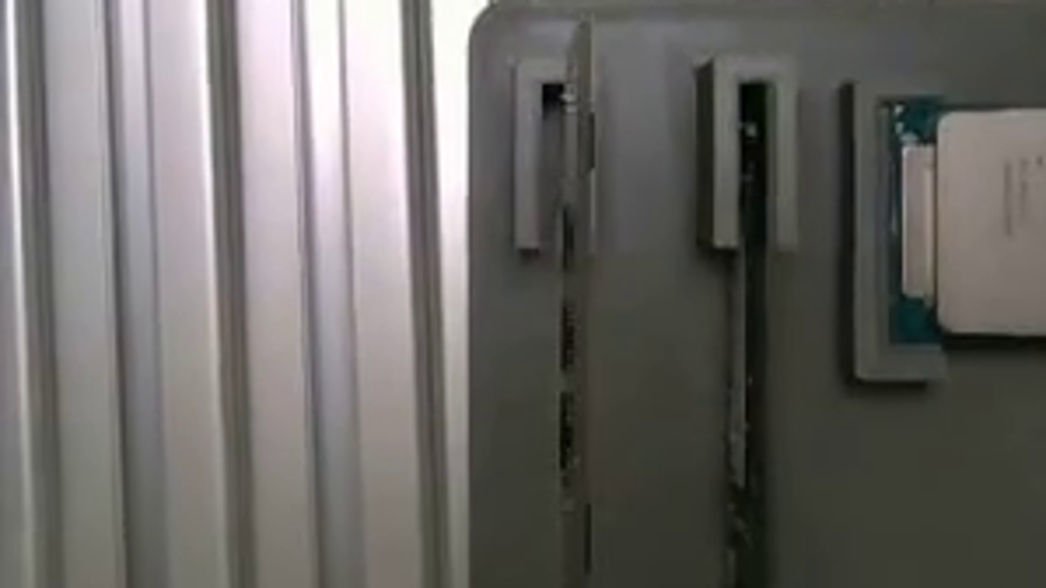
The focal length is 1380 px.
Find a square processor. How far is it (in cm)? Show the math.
Pixel: (1033, 211)
Edges: (1028, 110), (1028, 337)
Span in the image = 337 - 110 = 227 px
True span ≈ 4.2 cm
Depth = focal length * true span / span in the image = 1380 * 4.2 / 227 = 25.5 cm
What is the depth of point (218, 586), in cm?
28.2
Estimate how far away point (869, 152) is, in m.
0.260
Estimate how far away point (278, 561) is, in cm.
28.3
